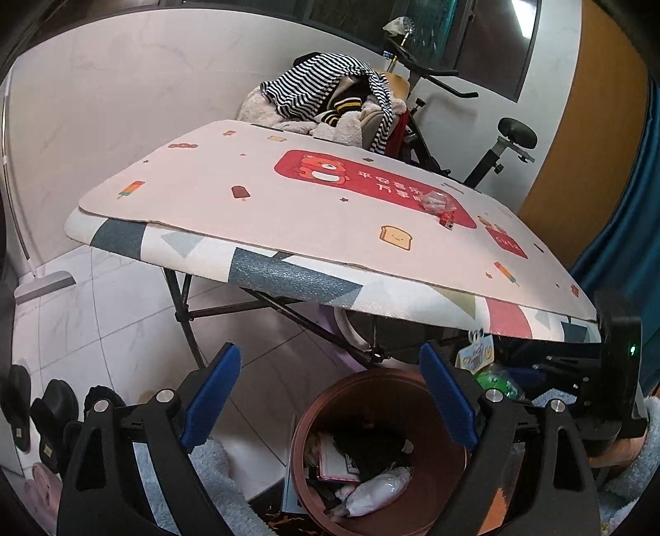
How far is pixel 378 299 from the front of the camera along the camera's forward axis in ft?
0.730

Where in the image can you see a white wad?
[380, 490]

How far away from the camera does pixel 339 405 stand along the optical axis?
365 millimetres

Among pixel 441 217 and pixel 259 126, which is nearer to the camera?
pixel 441 217

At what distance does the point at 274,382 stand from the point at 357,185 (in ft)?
1.713

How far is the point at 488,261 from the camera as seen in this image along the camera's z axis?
32.0cm

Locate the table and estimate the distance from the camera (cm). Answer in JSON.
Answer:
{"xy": [288, 263], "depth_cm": 22.4}

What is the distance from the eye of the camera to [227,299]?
0.786 m

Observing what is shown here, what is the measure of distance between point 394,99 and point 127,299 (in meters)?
1.247

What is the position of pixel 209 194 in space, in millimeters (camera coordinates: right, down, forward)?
(-147, -99, 280)

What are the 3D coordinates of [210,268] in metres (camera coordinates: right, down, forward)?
(-0.103, -0.005, 0.207)

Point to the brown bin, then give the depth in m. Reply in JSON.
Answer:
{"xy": [377, 453], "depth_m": 0.360}

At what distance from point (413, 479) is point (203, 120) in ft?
4.492

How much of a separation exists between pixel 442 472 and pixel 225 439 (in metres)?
0.472

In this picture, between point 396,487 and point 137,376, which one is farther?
point 137,376

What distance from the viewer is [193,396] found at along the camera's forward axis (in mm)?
69

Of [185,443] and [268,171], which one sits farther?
[268,171]

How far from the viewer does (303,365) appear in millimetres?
681

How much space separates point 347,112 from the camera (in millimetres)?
745

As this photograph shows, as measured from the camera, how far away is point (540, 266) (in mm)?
381
